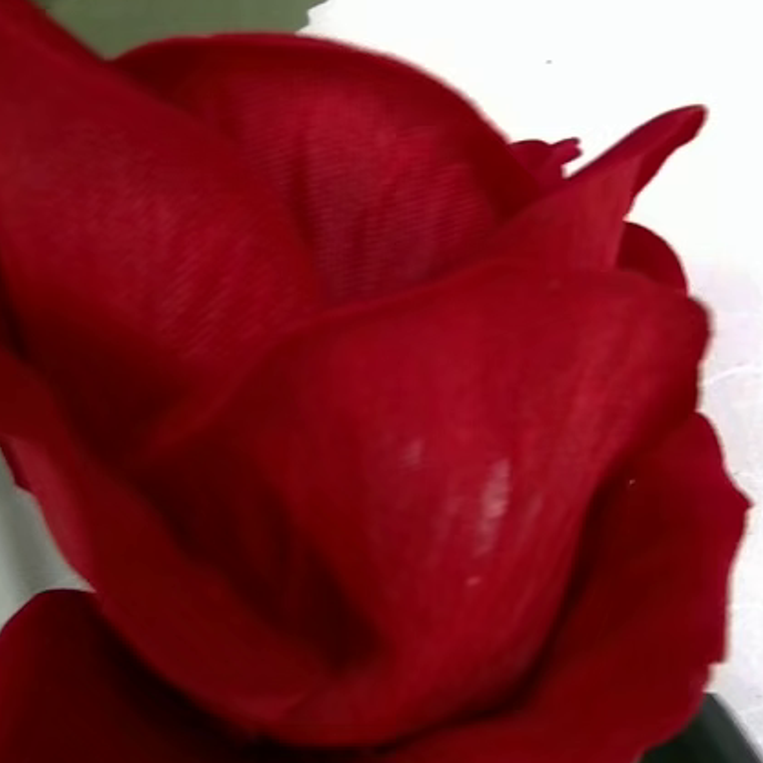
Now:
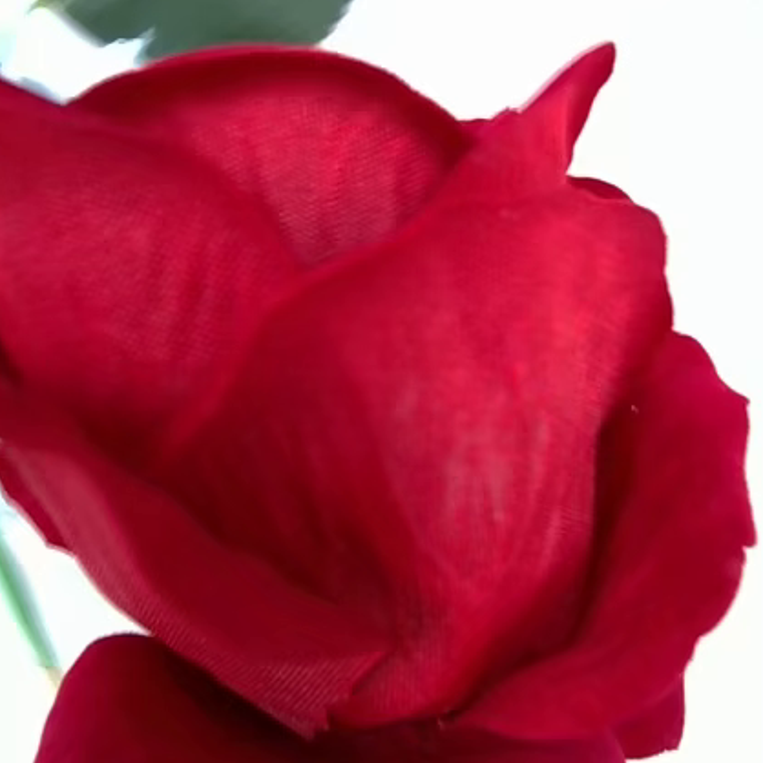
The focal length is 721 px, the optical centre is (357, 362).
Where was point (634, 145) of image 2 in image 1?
out of view
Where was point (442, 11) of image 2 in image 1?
out of view
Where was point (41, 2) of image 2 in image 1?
out of view
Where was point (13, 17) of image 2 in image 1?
out of view
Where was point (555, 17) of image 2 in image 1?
out of view
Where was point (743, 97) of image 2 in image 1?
out of view
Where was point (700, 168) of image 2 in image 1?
out of view
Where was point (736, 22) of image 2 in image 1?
out of view
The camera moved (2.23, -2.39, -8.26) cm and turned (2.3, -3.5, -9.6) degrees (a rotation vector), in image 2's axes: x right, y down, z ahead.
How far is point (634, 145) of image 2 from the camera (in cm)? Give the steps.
Match in image 1: out of view, so can't triangulate
Depth ≈ 18.9 cm
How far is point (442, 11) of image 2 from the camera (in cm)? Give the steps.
Match in image 1: out of view, so can't triangulate
Depth ≈ 19.6 cm
